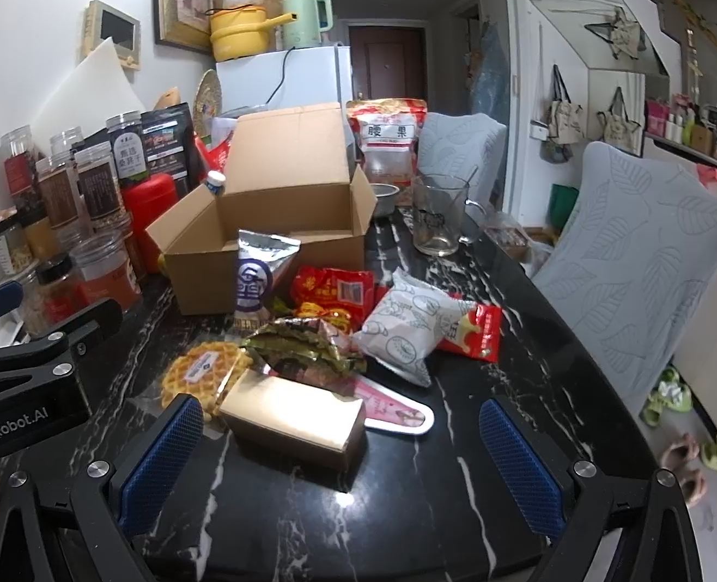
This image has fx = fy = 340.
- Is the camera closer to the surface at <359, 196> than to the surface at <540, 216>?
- Yes.
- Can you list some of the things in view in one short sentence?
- There are snack packets, a round waffle, jars, a glass mug, boxes, fabric-covered chairs and hanging bags.
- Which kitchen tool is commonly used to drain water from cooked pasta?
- A colander
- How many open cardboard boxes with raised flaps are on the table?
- Just one
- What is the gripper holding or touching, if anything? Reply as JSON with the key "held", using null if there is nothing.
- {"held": null}
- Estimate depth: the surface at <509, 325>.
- It's roughly 34.7 cm from the lens.
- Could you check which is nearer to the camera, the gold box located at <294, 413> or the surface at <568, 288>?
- That would be the gold box located at <294, 413>.
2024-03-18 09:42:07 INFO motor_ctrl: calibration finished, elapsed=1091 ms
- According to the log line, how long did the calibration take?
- The calibration took 1091 ms.
